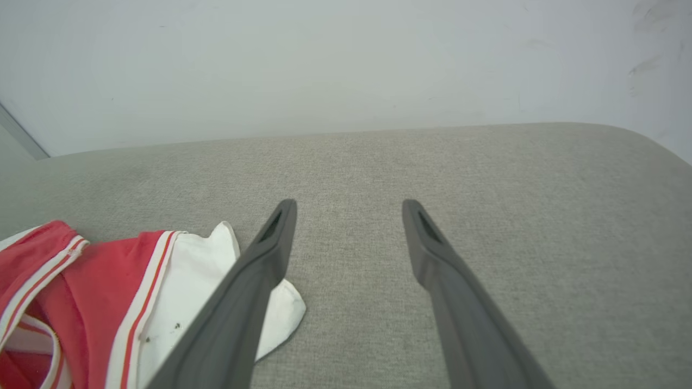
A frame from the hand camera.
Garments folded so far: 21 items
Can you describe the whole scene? A grey, fabric-like surface stretches across the view, with a pale wall behind it. A red and white cloth item with striped trim lies at the lower left. Two dark gripper fingers reach in from the bottom edge.
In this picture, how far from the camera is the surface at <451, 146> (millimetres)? 328
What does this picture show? A red and white piece of fabric, likely a garment, lies on a grey surface in front of two dark gripper fingers.
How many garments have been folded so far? 21 items
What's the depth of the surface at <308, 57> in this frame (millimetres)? 478
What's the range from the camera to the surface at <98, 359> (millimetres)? 162
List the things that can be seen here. Red and white cloth, grey surface, pale wall, two gripper fingers
